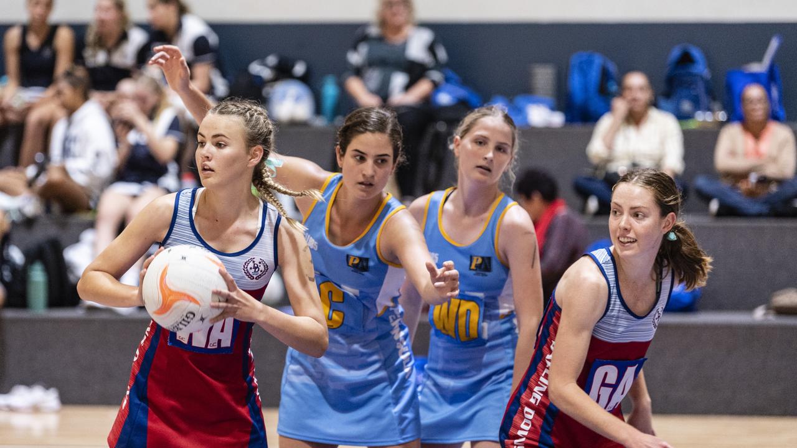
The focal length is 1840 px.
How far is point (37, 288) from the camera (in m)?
11.352
